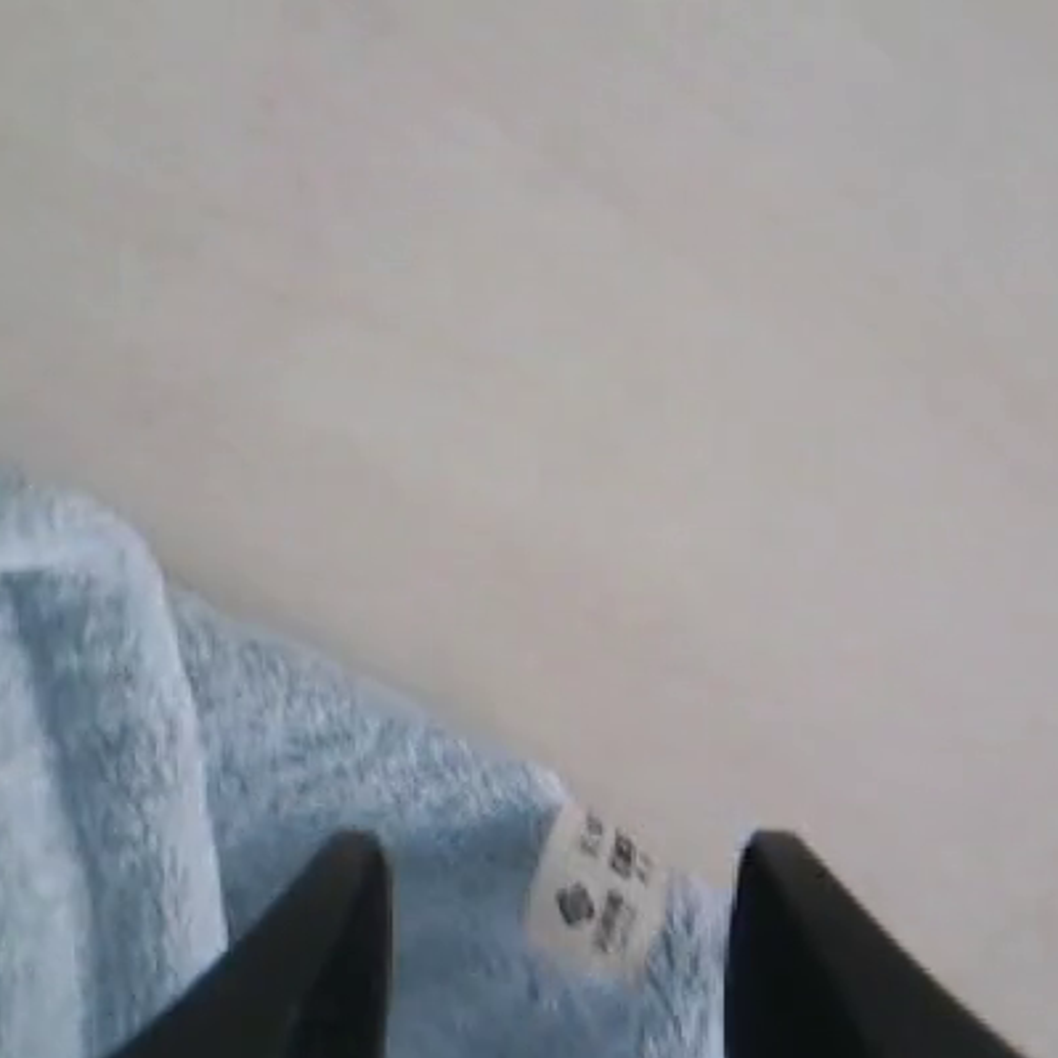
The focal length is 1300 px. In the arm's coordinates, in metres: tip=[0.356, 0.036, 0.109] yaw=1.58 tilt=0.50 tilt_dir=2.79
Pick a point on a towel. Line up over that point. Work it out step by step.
Towel: pixel (30, 780)
Going straight down, the gripper lands at: (445, 833)
Error right in the image ≈ -0.063 m
Error up in the image ≈ 0.009 m
Image right, in the arm's axes = (cos(yaw), sin(yaw)) = (cos(1.58), sin(1.58)) = (-0.009, 1.000)
Image up, in the arm's axes = (-sin(yaw), cos(yaw)) = (-1.000, -0.009)
Move = error right × image right + error up × image up = -0.063 × (-0.009, 1.000) + 0.009 × (-1.000, -0.009) = (-0.008, -0.063) m
New position = tip + move = (0.356, 0.036) + (-0.008, -0.063) = (0.348, -0.027) m
Length of the move = √((-0.008)² + (-0.063)²) = 0.064 m
Lined up to begin with (within 0.02 m)? 0.064 ≥ 0.02, so no
